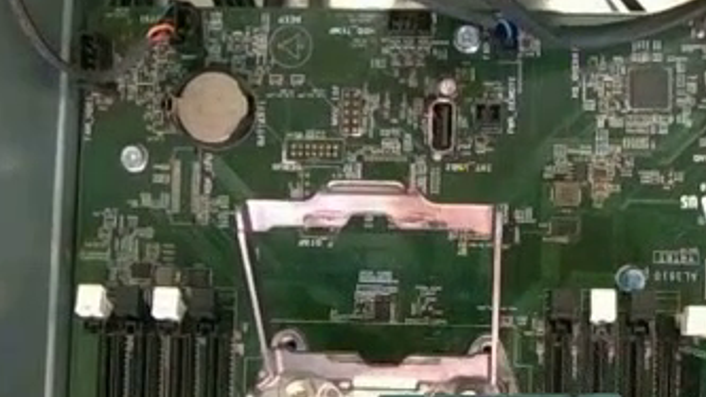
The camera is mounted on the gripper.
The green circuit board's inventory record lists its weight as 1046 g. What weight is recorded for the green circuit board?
1046 g
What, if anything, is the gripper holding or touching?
No gripper can be clearly seen holding or touching anything.
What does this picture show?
It shows a green computer motherboard with a round coin battery, a metal bracket in the middle and rows of black slots with black and white end clips.
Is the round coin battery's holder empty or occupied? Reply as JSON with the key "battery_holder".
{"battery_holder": "occupied"}
Before I pick it up, is the coin battery at column 215, row 105 wider than 5 centimetres? Format: JSON
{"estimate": false}
